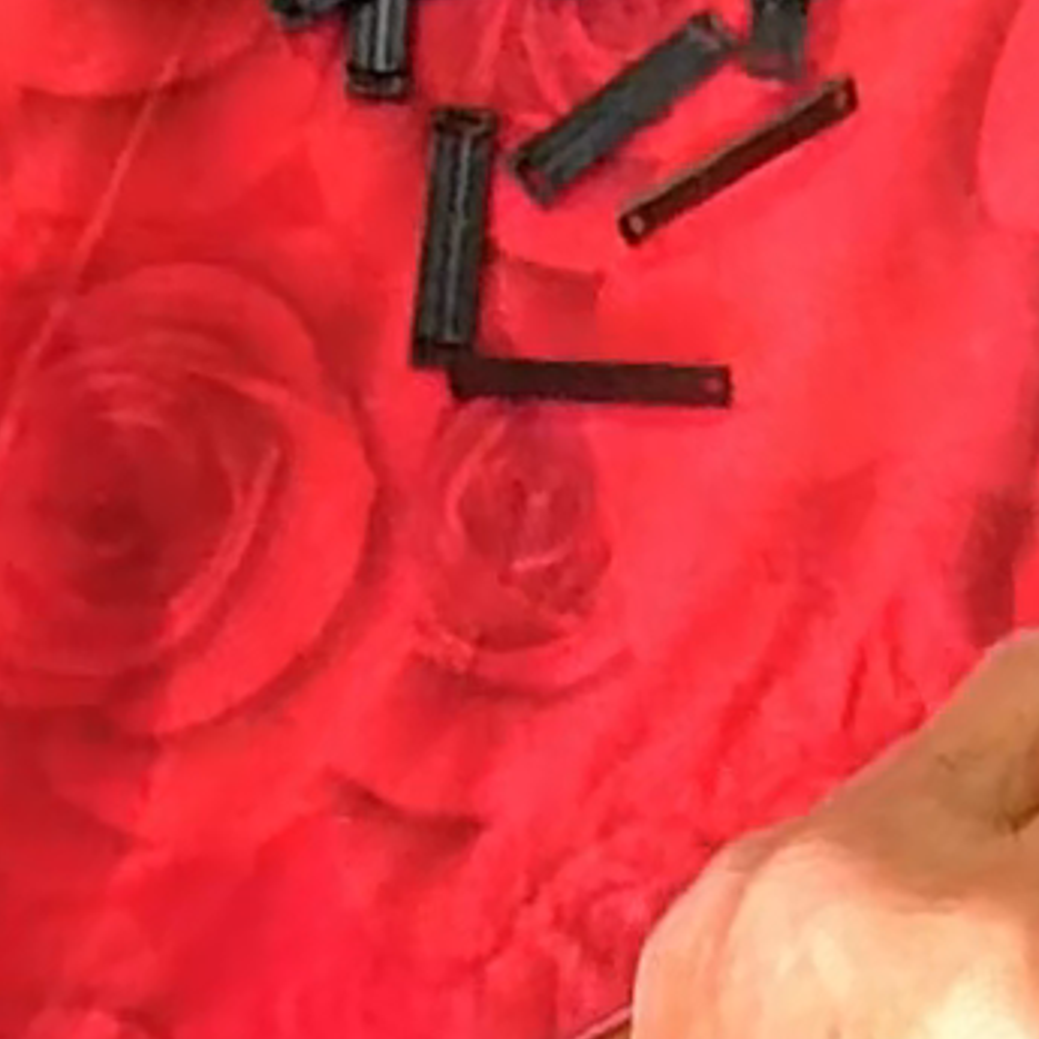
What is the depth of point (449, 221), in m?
0.322
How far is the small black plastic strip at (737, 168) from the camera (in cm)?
32.5
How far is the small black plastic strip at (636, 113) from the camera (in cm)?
33.1
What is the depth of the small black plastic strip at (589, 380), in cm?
31.7
